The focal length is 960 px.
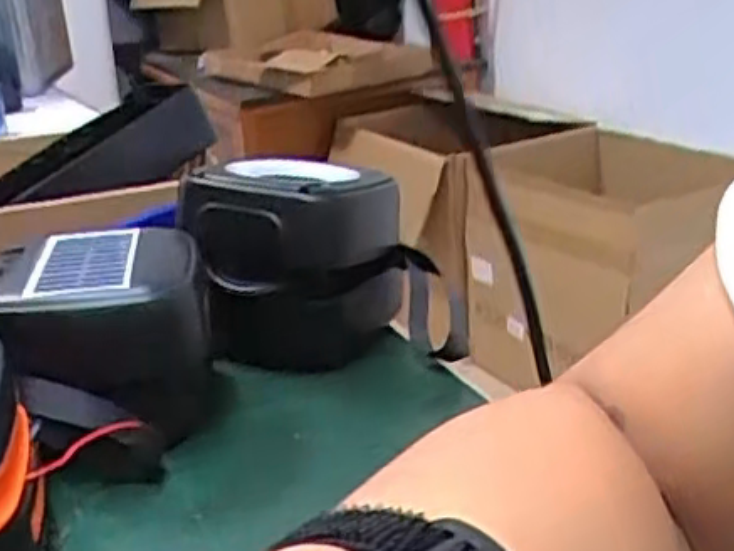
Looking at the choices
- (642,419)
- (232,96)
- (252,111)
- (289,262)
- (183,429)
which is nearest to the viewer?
(642,419)

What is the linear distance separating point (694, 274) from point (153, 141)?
0.54 meters

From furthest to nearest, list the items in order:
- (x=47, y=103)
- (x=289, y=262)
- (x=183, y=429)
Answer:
(x=47, y=103) → (x=289, y=262) → (x=183, y=429)

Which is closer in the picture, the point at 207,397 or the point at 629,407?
the point at 629,407

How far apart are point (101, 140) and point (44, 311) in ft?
0.96

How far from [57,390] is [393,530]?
0.24 meters

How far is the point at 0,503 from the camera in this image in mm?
325

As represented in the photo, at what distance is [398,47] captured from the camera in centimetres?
291.6

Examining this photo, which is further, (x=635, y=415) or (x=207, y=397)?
(x=207, y=397)

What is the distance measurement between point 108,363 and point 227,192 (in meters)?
0.12

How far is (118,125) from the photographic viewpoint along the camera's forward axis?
0.68m

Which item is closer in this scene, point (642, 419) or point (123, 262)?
point (642, 419)

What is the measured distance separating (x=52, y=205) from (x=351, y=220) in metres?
0.21

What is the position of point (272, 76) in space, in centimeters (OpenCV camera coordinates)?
(-27.9, -58.9, 284.1)

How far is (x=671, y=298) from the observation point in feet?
0.93

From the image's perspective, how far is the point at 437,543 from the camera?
0.21 metres

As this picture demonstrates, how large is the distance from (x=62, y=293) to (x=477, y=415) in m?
0.21

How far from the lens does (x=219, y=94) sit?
2.74 meters

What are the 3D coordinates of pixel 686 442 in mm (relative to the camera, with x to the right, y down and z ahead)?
(87, 46, 266)

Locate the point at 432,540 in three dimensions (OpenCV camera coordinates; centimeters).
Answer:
(1.4, 5.7, 20.6)

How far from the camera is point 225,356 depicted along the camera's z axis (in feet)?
1.80

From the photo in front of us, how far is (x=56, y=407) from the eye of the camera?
1.316ft

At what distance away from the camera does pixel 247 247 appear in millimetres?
502
